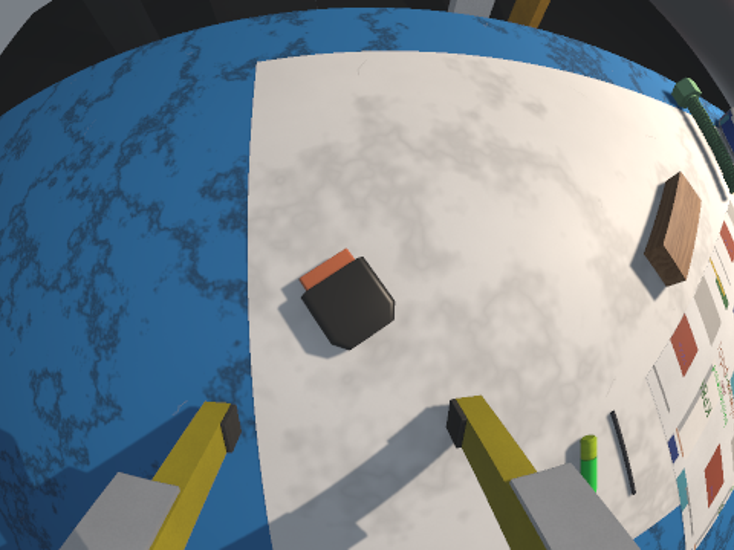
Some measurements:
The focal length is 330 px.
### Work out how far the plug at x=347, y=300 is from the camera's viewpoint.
Approximately 4.9 inches.

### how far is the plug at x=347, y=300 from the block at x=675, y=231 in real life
Roughly 8.0 inches.

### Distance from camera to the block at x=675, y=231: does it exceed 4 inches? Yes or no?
Yes.

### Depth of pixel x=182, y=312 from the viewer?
Around 5.1 inches.

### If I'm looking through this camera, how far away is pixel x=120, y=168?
Roughly 5.7 inches from the viewpoint.

